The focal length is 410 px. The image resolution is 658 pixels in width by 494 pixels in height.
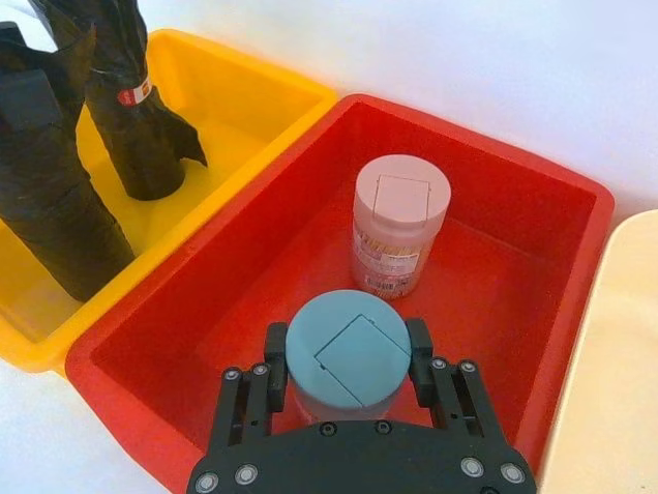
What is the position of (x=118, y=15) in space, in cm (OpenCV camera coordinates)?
(-10.9, -12.1, 20.9)

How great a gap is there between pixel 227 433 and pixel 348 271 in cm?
17.6

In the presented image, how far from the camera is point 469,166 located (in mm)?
265

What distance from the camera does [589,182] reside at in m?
0.236

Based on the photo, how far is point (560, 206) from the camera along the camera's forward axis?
247 mm

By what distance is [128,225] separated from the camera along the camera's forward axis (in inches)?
11.72

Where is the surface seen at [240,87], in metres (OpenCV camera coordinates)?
(-0.071, -0.128, 0.324)

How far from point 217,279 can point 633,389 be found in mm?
247

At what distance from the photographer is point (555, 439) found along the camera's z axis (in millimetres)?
142

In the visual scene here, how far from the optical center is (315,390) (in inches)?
5.43

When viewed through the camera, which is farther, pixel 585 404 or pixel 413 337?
pixel 585 404

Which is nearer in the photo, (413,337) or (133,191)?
(413,337)

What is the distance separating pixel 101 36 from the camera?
0.212m

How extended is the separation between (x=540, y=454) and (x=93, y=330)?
18.4 cm

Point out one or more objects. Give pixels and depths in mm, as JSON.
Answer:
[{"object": "teal-lidded jar", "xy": [348, 352], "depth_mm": 142}]

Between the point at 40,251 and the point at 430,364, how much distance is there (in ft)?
0.671

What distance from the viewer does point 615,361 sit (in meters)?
0.241

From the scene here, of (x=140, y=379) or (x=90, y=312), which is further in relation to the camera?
(x=140, y=379)
